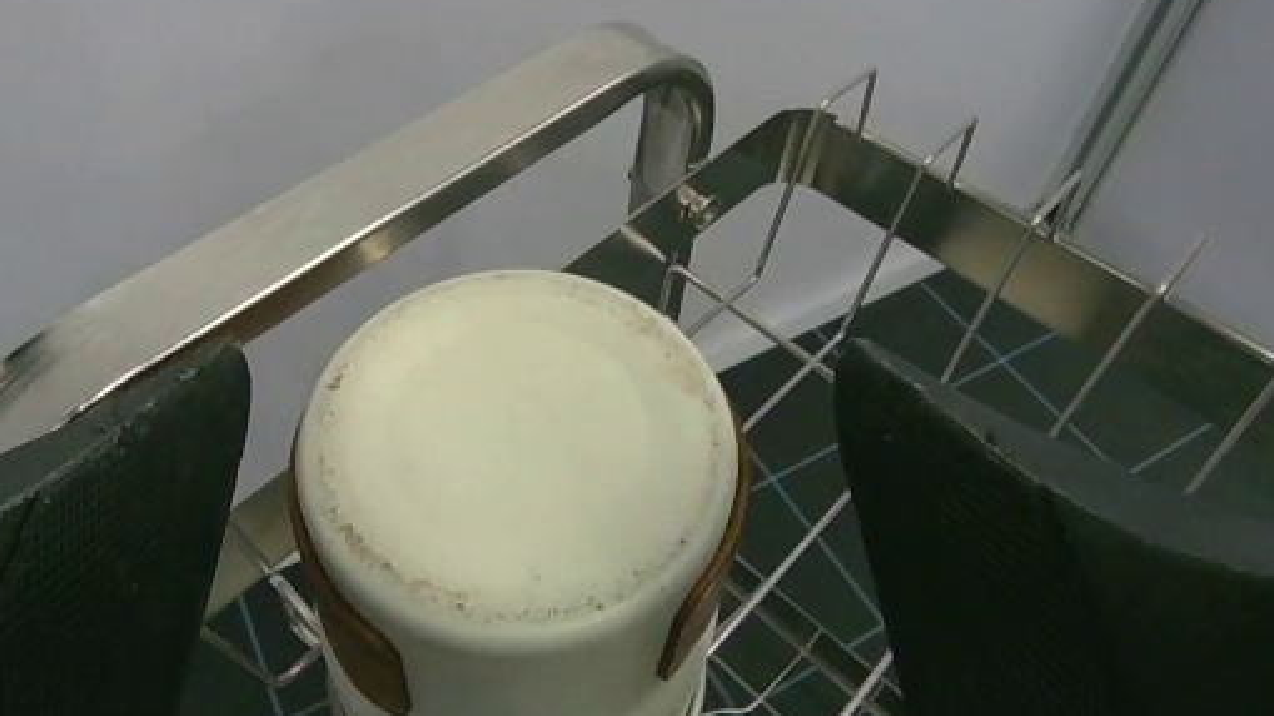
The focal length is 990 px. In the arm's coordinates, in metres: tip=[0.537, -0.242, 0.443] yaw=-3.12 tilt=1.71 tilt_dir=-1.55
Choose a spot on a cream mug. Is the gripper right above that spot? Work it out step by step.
Cream mug: at (519, 491)
Spot straight below the gripper: (540, 368)
Offset right in the image ~ -0.002 m
Offset up in the image ~ -0.023 m
Image right, in the arm's axes = (cos(yaw), sin(yaw)) = (cos(-3.12), sin(-3.12)) = (-1.000, -0.022)
Image up, in the arm's axes = (-sin(yaw), cos(yaw)) = (0.022, -1.000)
Move = offset right * image right + offset up * image up = -0.002 * (-1.000, -0.022) + (-0.023) * (0.022, -1.000) = (0.001, 0.023) m
Goal = tip + move = (0.537, -0.242) + (0.001, 0.023) = (0.538, -0.219) m
Length of the move = sqrt(0.001**2 + 0.023**2) = 0.023 m
Lined up (within 0.02 m)? 0.023 >= 0.02, so no
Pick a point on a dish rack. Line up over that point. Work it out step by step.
Dish rack: at (251, 274)
Spot straight below the gripper: (540, 368)
Offset right in the image ~ -0.050 m
Offset up in the image ~ 0.026 m
Image right, in the arm's axes = (cos(yaw), sin(yaw)) = (cos(-3.12), sin(-3.12)) = (-1.000, -0.022)
Image up, in the arm's axes = (-sin(yaw), cos(yaw)) = (0.022, -1.000)
Move = offset right * image right + offset up * image up = -0.050 * (-1.000, -0.022) + 0.026 * (0.022, -1.000) = (0.051, -0.025) m
Goal = tip + move = (0.537, -0.242) + (0.051, -0.025) = (0.588, -0.267) m
Length of the move = sqrt(0.051**2 + (-0.025)**2) = 0.057 m
Lined up already (within 0.02 m)? 0.057 >= 0.02, so no
